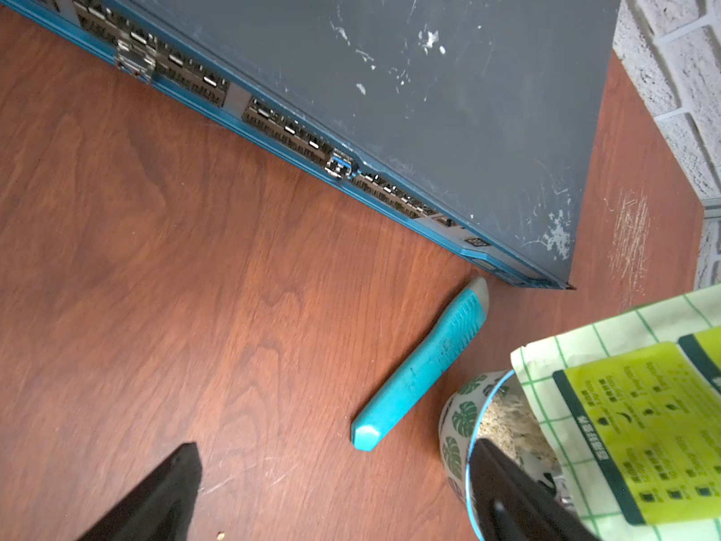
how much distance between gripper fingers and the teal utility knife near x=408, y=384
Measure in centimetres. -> roughly 13 centimeters
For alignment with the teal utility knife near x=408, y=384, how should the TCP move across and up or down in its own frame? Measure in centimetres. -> right by 5 centimeters / down by 7 centimeters
